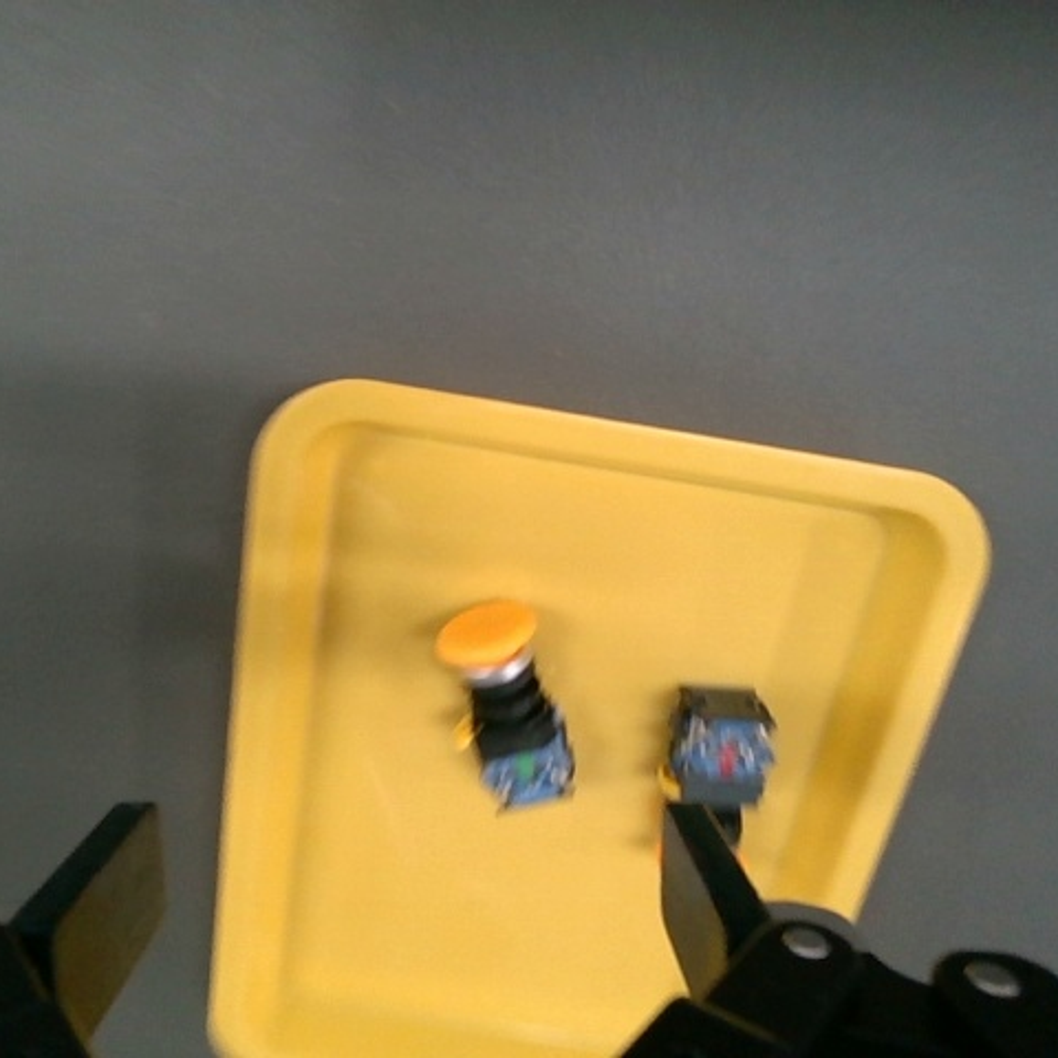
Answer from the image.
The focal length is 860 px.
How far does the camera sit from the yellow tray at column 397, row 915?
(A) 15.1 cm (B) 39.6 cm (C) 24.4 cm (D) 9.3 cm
B
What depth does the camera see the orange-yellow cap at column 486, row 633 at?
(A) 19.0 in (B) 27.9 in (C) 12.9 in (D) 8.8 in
C
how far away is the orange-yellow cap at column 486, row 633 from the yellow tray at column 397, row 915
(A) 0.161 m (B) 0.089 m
A
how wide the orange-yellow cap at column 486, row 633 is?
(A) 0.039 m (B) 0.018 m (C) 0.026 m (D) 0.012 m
A
